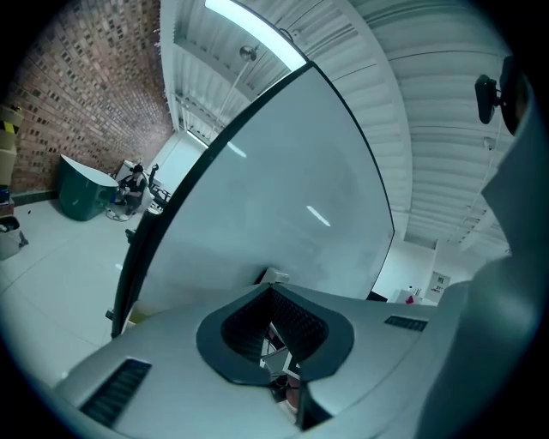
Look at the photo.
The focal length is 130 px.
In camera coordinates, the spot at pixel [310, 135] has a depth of 280 millimetres.
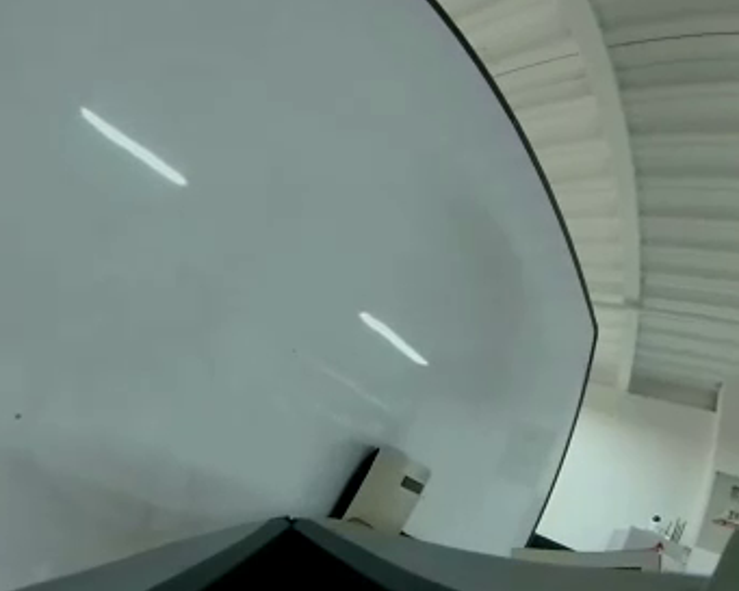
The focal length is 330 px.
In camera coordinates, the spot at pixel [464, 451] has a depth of 366 millimetres.
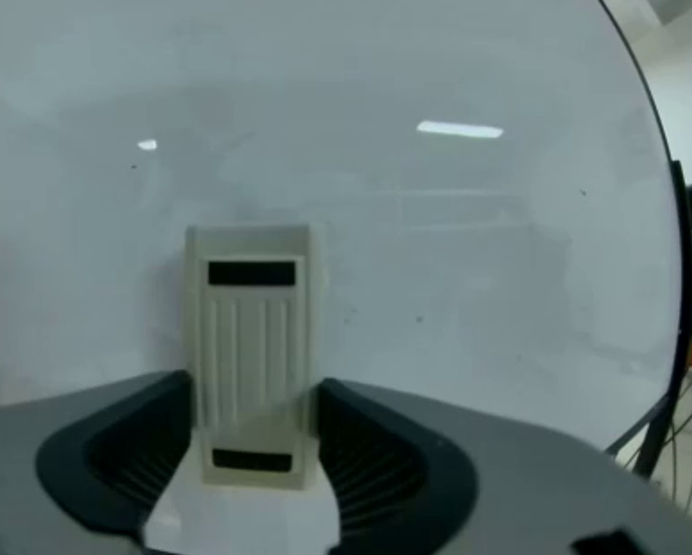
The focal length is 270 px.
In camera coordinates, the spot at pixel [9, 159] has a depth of 85 millimetres.
